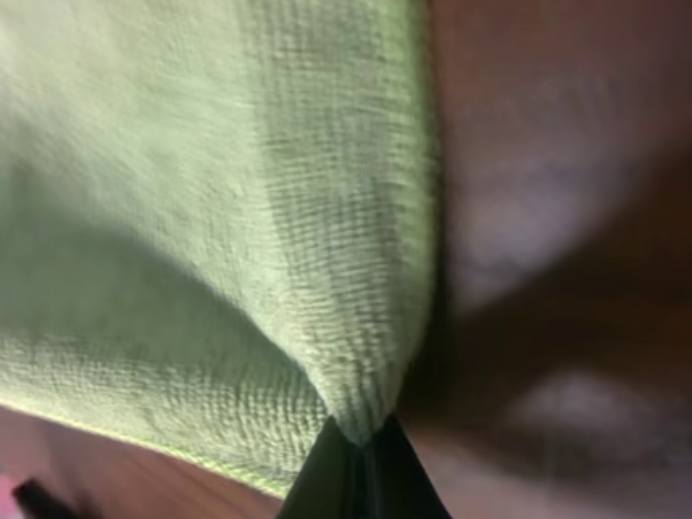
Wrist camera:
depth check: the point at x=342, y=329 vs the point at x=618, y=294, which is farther It would be the point at x=342, y=329.
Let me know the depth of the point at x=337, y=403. Around 8.5 centimetres.
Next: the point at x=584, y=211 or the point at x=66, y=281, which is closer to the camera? The point at x=584, y=211 is in front.
